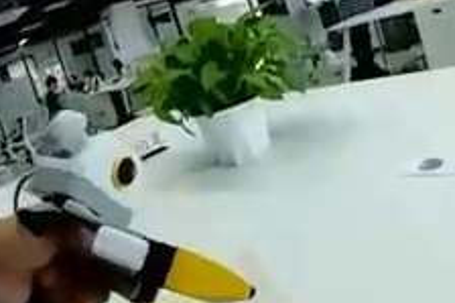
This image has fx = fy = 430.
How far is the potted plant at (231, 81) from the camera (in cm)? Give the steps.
Real size ≈ 27.3 cm
Edges: (192, 121), (283, 30)
Size in the image = √((283 − 192)² + (121 − 30)²) = 129 px
Distance from the camera = focal length × real size / size in the image = 430 × 27.3 / 129 = 91.0 cm
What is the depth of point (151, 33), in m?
5.63
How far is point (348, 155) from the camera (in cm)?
76.9
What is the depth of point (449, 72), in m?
1.04
